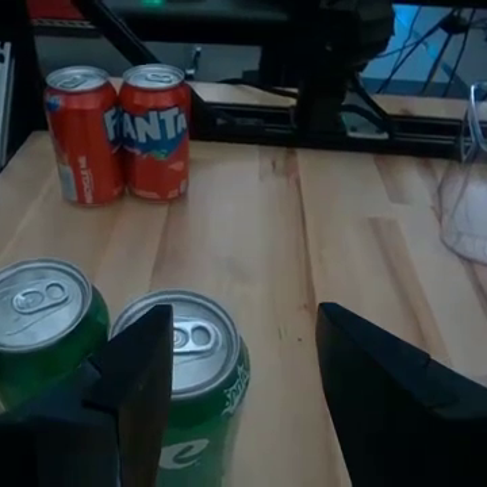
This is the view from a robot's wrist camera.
Q: Reading the photo as a north-up map, which of the red can @ [83, 108] or the green can @ [37, 311] would you reach first when walking in from its northern edge?
A: The red can
Q: Does the red can @ [83, 108] fall inside the left half of the frame?
A: Yes
Q: Moving straight from the camera at a steady speed, which of the green can @ [37, 311] or the red can @ [83, 108] would be reached later?
A: The red can
